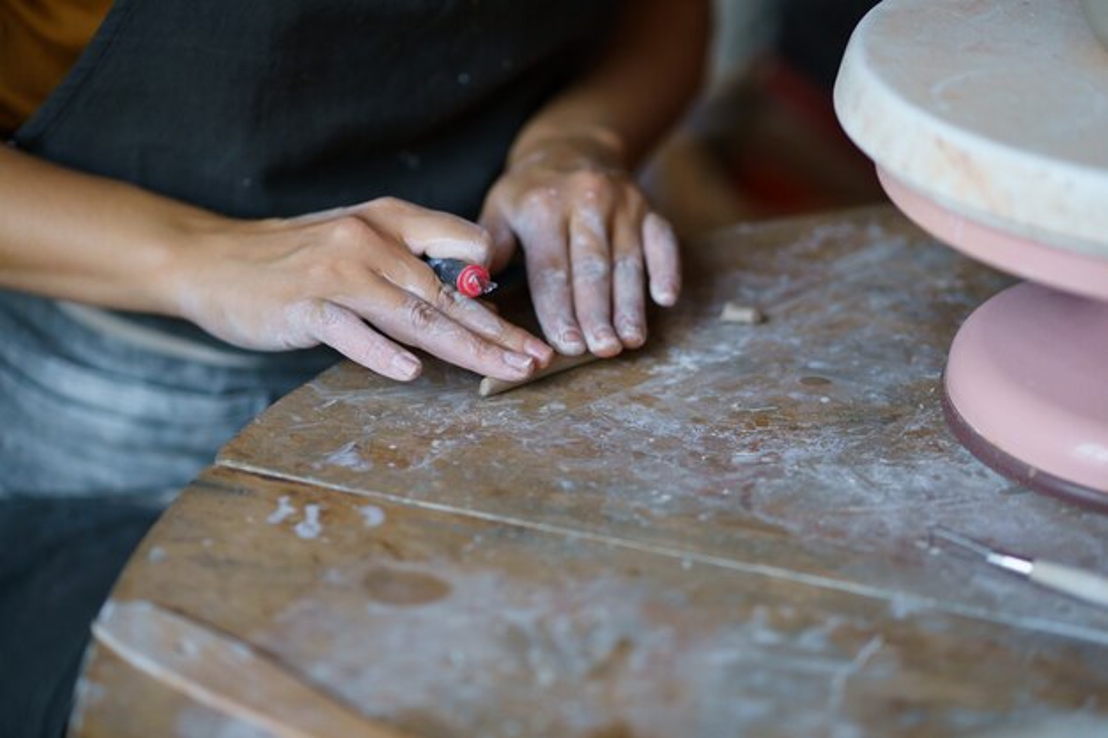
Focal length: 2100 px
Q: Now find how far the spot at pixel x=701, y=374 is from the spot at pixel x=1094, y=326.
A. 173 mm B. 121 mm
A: A
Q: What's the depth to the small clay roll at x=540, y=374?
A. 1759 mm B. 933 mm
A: B
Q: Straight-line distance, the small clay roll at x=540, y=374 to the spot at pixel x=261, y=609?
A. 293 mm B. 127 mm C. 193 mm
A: C
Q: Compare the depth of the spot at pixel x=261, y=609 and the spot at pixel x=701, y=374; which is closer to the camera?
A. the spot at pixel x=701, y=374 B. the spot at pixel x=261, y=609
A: B
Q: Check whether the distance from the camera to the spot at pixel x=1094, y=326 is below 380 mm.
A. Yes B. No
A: B
